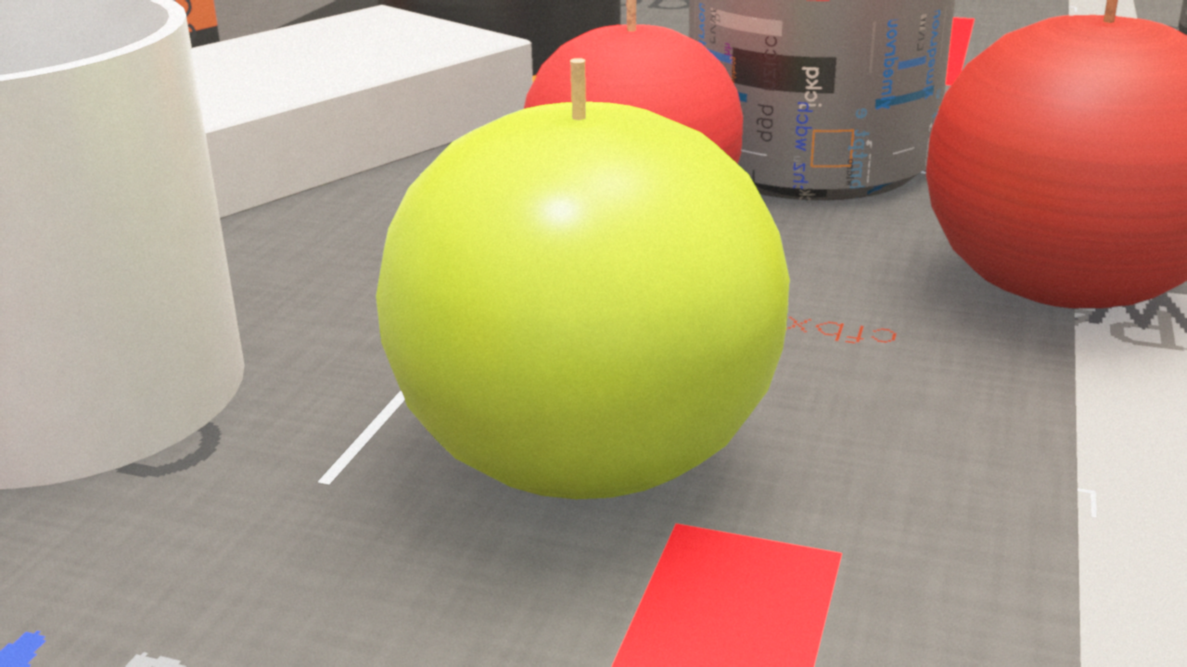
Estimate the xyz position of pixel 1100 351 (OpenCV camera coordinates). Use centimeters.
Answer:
(11.5, 0.4, 28.7)

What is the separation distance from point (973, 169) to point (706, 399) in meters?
0.11

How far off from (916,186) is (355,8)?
1.051ft

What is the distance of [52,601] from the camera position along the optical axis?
0.22m

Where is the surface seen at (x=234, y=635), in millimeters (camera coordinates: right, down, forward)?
(-59, 50, 207)

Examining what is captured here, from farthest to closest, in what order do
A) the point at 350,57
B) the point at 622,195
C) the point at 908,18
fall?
1. the point at 350,57
2. the point at 908,18
3. the point at 622,195

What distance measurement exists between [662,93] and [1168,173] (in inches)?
4.65

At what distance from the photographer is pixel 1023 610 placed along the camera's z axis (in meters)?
0.21

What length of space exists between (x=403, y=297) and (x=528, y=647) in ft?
0.20

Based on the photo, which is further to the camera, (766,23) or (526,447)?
(766,23)

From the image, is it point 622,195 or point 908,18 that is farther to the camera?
point 908,18

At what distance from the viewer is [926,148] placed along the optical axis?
37.2 centimetres

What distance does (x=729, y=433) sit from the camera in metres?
0.22

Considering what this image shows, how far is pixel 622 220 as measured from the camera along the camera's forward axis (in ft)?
0.66

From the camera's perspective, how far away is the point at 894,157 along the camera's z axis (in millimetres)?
364

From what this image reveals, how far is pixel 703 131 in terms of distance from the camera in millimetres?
320

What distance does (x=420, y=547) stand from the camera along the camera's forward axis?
0.23 m

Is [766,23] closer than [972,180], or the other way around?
[972,180]

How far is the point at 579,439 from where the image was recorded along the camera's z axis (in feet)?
0.68

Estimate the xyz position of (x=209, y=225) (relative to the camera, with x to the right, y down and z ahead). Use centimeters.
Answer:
(-7.9, -2.2, 26.0)

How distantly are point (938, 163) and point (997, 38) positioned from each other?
10.33 inches

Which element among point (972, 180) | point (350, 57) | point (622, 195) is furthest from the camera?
point (350, 57)

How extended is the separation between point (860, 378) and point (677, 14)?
336 millimetres
